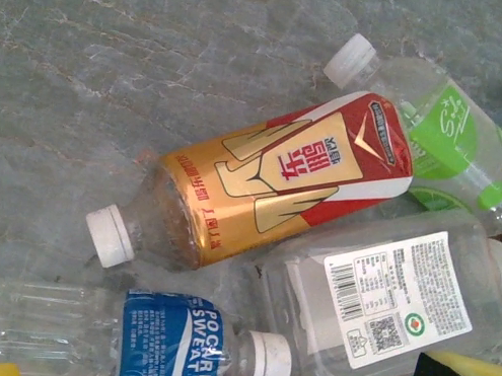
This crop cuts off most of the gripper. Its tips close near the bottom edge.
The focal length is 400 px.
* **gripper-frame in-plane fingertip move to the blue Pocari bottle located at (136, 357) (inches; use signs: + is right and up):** (-1.4, -2.3)
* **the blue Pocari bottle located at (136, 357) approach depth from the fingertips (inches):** 2.5
